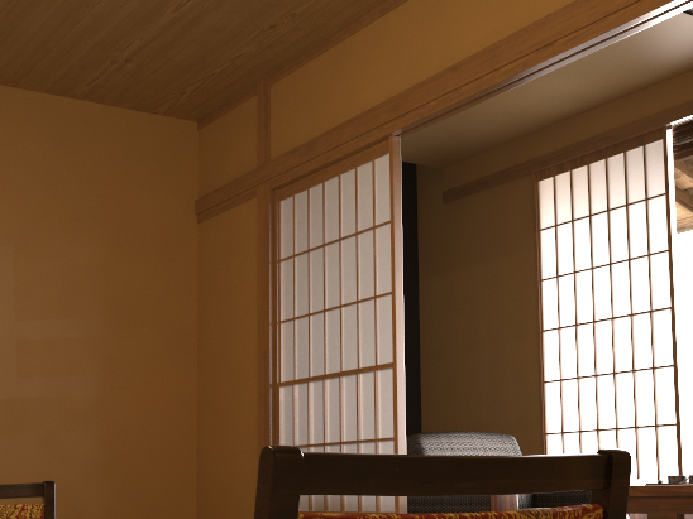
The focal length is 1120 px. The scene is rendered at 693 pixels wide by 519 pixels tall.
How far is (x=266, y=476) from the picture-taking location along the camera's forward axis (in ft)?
3.43

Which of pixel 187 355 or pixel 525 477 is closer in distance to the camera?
pixel 525 477

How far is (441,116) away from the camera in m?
4.40

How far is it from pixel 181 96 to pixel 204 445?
1.78 metres

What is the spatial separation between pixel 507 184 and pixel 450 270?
696 millimetres

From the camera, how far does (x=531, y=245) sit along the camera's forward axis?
633 cm

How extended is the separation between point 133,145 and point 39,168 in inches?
20.5

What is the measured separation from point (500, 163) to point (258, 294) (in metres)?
1.94

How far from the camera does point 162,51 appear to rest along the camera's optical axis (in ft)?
17.2

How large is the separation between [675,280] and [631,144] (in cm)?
79

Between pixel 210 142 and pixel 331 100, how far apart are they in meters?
1.22

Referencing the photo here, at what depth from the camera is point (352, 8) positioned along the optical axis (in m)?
4.78

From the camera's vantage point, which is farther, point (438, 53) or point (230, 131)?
point (230, 131)

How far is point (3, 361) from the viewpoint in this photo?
17.7 ft

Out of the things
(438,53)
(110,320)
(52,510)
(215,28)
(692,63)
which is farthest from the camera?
(110,320)

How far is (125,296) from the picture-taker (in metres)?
5.80

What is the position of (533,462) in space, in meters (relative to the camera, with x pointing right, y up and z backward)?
(0.20, -0.22, -1.19)

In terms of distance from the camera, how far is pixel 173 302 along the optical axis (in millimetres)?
5935

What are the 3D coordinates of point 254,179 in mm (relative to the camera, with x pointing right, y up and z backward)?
(-444, 384, -5543)

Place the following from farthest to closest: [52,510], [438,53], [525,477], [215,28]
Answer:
[215,28], [438,53], [52,510], [525,477]

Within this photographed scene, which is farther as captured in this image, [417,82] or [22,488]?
[417,82]

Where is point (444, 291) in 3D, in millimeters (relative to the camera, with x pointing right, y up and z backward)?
(612, -198, -6978)

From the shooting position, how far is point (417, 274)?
284 inches
